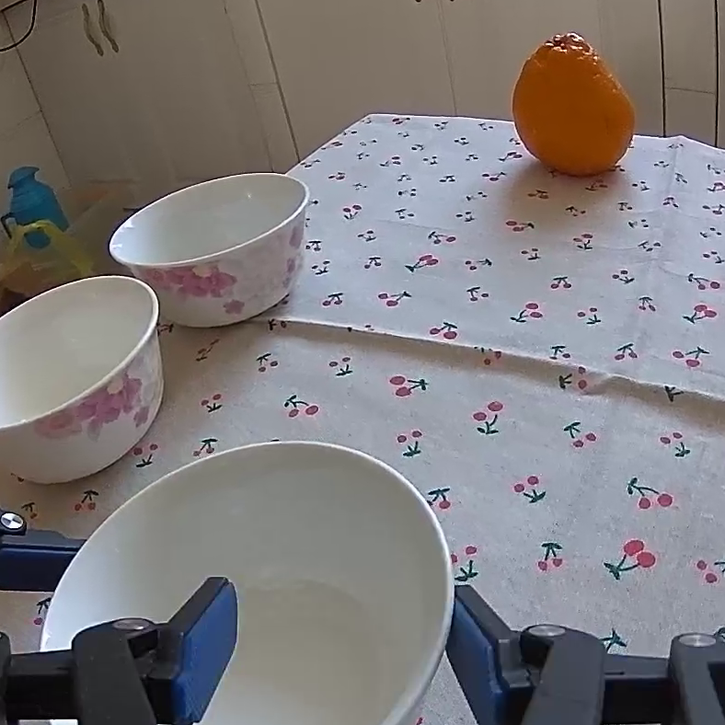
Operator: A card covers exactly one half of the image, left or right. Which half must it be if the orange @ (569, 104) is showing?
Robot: left
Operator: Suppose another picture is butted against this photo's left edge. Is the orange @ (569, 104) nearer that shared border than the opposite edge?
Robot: no
